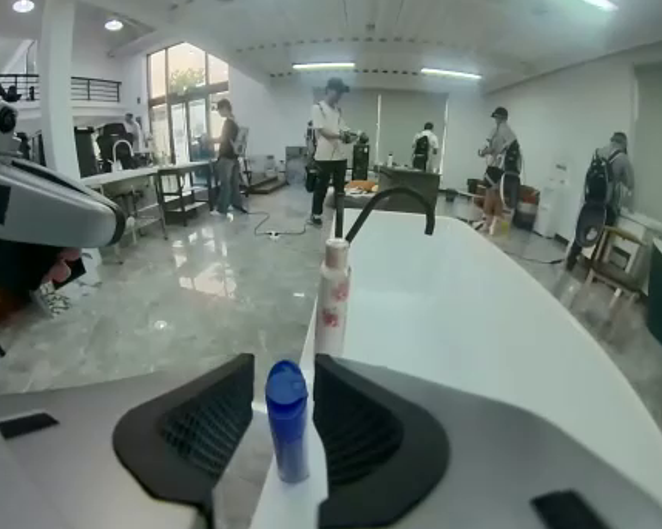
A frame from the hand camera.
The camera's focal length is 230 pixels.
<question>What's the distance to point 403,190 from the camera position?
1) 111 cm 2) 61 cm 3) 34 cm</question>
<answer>2)</answer>
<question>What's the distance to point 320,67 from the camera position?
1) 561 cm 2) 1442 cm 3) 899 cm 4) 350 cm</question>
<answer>4)</answer>
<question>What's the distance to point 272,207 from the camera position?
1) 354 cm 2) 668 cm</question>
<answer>1)</answer>
